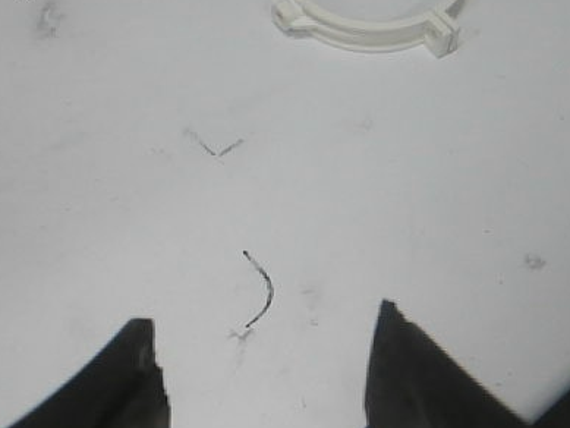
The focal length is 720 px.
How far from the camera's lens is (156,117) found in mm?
418

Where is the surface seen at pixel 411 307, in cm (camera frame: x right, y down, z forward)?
(6.3, 4.7, 36.2)

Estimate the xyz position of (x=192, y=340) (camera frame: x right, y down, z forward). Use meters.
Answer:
(-0.046, 0.062, 0.354)

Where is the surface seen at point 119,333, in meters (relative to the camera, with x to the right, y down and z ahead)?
(-0.026, 0.019, 0.113)

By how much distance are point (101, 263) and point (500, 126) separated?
0.234 meters

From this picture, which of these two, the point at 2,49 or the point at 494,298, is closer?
the point at 494,298

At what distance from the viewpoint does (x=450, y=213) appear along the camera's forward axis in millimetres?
387

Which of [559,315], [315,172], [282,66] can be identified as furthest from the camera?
[282,66]

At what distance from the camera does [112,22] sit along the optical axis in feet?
1.483

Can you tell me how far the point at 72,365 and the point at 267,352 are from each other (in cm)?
9.5

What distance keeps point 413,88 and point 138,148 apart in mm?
165

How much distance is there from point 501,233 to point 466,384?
298 mm

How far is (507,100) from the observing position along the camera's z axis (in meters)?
0.422

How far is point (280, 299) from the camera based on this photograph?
36.4 cm

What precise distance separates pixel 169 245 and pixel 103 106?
0.102 meters

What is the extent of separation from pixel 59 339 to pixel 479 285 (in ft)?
0.695

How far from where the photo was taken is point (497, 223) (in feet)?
1.258

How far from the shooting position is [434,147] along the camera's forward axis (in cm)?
40.7

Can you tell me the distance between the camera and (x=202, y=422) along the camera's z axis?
0.335 metres

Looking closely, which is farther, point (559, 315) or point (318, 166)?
point (318, 166)

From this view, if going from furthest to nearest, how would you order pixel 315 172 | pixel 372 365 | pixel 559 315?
1. pixel 315 172
2. pixel 559 315
3. pixel 372 365

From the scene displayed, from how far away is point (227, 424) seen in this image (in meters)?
0.335

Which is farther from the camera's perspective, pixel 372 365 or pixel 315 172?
pixel 315 172
